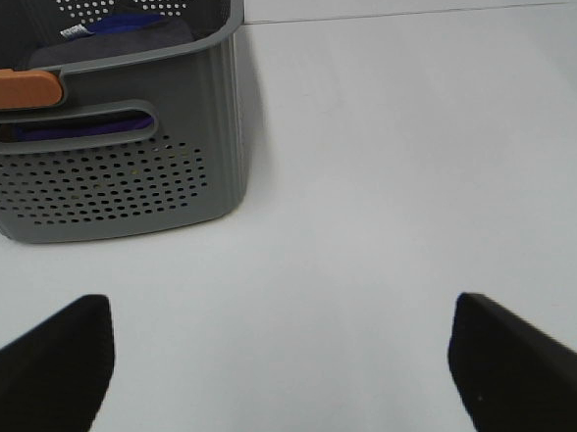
what is distance between the spot at pixel (506, 203) and the spot at pixel (128, 14)
[cm] Answer in JSON.
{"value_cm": 46.2}
Say whether the spot at pixel (359, 196) is located less than 100 centimetres from the camera that shot this. Answer in JSON.
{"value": true}
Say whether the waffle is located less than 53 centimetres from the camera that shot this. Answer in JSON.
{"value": null}
